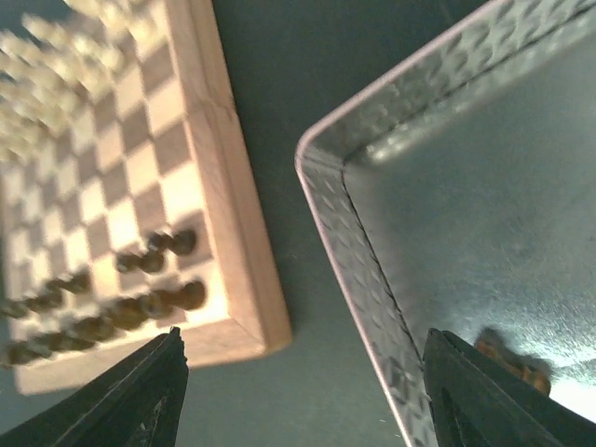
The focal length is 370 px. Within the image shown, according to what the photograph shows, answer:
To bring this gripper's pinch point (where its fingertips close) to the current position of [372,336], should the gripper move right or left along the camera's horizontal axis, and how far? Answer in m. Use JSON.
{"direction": "right", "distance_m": 0.027}

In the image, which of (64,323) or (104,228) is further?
(64,323)

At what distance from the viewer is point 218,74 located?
0.223 meters

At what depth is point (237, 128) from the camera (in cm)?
22.1

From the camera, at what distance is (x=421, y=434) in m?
0.133

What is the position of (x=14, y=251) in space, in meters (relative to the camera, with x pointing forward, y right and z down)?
(0.336, -0.261, 0.025)

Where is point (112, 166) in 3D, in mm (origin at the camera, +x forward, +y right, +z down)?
(256, -129, -41)

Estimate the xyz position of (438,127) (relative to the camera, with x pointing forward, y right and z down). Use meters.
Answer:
(0.164, 0.065, -0.044)

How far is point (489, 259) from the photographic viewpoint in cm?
15.1

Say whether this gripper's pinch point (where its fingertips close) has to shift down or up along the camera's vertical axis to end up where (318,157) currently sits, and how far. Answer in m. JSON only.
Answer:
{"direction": "up", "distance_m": 0.062}

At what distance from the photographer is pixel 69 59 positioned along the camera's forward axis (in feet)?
0.923

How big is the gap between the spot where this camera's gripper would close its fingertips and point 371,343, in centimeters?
4.5

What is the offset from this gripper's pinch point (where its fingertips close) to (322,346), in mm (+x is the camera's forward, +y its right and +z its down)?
(97, 12, 31)

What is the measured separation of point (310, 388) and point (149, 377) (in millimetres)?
140

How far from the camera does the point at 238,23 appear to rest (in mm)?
231

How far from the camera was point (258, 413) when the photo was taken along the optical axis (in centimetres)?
21.3

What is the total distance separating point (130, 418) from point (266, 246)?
142 mm

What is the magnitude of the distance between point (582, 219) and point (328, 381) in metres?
0.135

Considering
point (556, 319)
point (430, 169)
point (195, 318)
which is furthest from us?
point (195, 318)

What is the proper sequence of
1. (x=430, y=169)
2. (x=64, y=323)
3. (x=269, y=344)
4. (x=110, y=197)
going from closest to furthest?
(x=430, y=169)
(x=269, y=344)
(x=110, y=197)
(x=64, y=323)

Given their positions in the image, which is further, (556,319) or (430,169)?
(430,169)

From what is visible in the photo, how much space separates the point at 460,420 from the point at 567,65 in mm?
139

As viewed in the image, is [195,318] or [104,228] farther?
[104,228]

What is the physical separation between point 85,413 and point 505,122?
0.168 metres

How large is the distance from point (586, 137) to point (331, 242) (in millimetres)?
103

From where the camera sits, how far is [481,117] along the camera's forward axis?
154 mm

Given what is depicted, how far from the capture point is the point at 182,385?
9.2 centimetres
